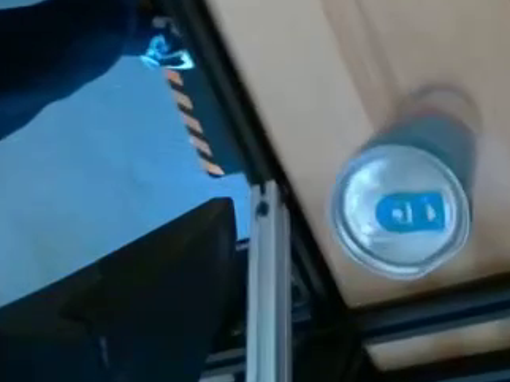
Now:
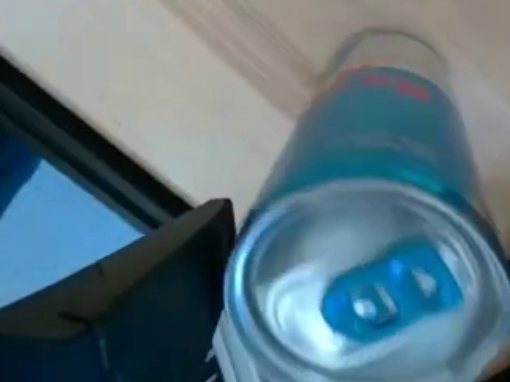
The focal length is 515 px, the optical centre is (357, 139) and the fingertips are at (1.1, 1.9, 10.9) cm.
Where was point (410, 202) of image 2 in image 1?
[441, 172]
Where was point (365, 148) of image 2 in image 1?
[430, 141]
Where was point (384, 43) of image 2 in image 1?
[451, 98]
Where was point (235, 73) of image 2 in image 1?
[348, 74]
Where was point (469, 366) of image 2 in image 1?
[428, 269]
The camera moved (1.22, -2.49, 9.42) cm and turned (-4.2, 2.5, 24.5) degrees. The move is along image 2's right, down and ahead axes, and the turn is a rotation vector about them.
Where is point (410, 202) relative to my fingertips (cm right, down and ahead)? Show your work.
In image 1: (441, 172)
Lens distortion: small
With the camera's turn undone = (441, 172) rotated by (4.2, -2.5, -24.5) degrees = (417, 102)
Parallax in y = 102 − 202 = -100 px
Pixels from centre = 102 − 139 = -37 px
Depth = (focal length × move down − pixels from centre × move ahead) / parallax = (515 × (-2.49) − (-37) × 9.42) / (-100) = (-1282.35 − (-348.54)) / (-100) = -933.81 / (-100) = 9.3 cm
Right of the camera = (x − centre x) × depth / focal length = (410 − 357) × 9.3 / 515 = 1.0 cm
Down from the camera = (y − centre y) × depth / focal length = (202 − 139) × 9.3 / 515 = 1.1 cm
From the fingertips = (right, down, depth) − fingertips = (1.0, 1.1, 9.3) − (1.1, 1.9, 10.9) = (-0.1, -0.8, -1.6) cm
Between the fingers? maybe
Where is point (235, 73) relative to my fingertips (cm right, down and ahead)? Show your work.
In image 1: (348, 74)
Lens distortion: small
With the camera's turn undone = (348, 74) rotated by (4.2, -2.5, -24.5) degrees = (291, 51)
Parallax in x = 291 − 235 = 56 px
Pixels from centre = 291 − 357 = -66 px
Depth = (focal length × move right − pixels from centre × move ahead) / parallax = (515 × 1.22 − (-66) × 9.42) / 56 = (628.3 − (-621.72)) / 56 = 1250.02 / 56 = 22.3 cm
Right of the camera = (x − centre x) × depth / focal length = (235 − 357) × 22.3 / 515 = -5.3 cm
Down from the camera = (y − centre y) × depth / focal length = (73 − 139) × 22.3 / 515 = -2.9 cm
From the fingertips = (right, down, depth) − fingertips = (-5.3, -2.9, 22.3) − (1.1, 1.9, 10.9) = (-6.4, -4.8, 11.4) cm
Between the fingers? no
